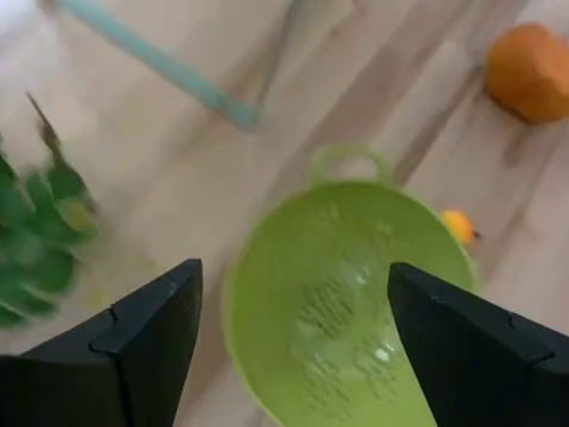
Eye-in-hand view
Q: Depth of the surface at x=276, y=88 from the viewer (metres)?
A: 0.323 metres
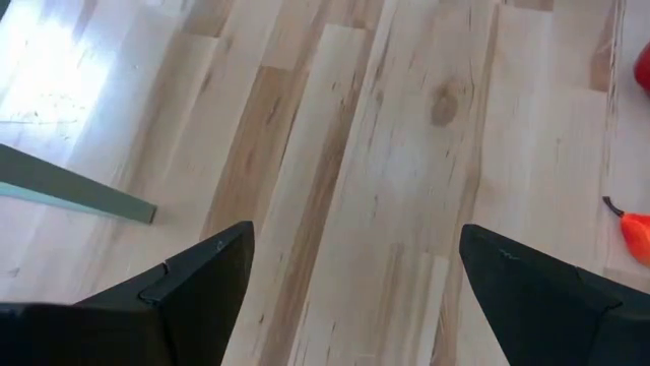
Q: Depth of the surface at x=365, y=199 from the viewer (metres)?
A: 0.239 metres
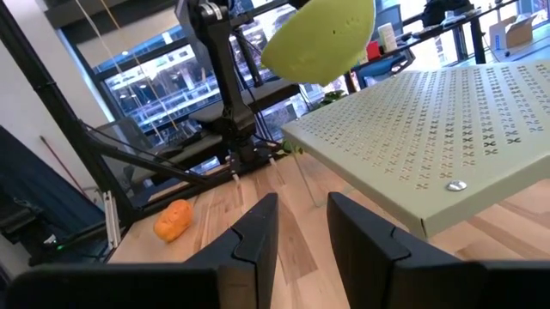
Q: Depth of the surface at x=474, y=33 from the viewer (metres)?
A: 2.769 metres
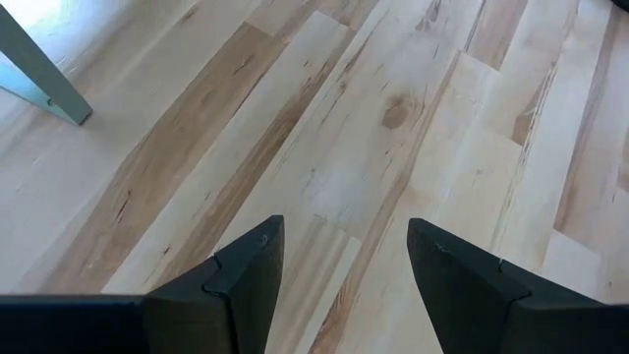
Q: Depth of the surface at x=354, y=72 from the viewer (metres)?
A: 0.277 metres
